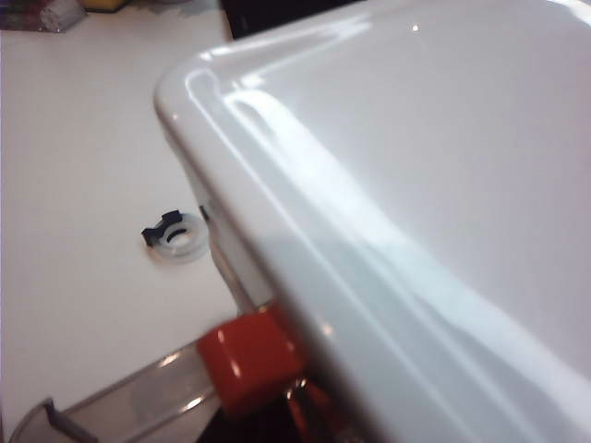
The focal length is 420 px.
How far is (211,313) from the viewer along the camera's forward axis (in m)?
0.348

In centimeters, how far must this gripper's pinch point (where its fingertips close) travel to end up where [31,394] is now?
30.1

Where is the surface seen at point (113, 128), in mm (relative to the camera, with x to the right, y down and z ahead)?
(-240, -117, 540)

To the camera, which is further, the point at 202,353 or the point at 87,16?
the point at 87,16

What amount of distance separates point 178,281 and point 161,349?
64mm

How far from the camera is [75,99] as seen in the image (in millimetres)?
595

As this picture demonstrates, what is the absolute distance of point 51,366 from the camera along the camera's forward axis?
1.066 feet

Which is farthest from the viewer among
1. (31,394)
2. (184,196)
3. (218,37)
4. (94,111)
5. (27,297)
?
(218,37)

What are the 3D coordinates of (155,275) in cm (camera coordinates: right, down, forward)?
(-13.0, 5.0, 37.8)

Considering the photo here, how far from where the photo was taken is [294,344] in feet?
0.269

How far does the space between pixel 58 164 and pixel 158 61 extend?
0.251 meters

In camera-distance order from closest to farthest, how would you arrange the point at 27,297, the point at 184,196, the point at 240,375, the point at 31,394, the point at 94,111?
the point at 240,375, the point at 31,394, the point at 27,297, the point at 184,196, the point at 94,111

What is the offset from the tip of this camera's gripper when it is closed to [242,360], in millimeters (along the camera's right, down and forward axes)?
(-2, -10, -15)

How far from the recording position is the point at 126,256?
1.297ft

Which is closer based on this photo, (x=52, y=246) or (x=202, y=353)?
(x=202, y=353)

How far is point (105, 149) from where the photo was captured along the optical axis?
51.2 centimetres

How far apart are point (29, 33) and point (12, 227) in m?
0.519

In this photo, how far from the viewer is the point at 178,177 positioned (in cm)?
46.6

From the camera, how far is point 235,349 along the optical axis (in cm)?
8.2

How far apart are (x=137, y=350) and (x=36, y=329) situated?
0.303 ft

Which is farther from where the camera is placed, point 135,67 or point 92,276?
point 135,67

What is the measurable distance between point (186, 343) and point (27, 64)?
0.606 m

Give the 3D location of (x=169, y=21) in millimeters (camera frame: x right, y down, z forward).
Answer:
(-235, -356, 757)

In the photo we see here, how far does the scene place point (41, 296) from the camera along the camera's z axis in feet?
1.214

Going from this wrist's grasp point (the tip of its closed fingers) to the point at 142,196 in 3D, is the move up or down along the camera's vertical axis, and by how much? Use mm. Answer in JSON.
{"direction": "up", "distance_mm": 63}

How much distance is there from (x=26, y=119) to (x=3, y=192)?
149 mm
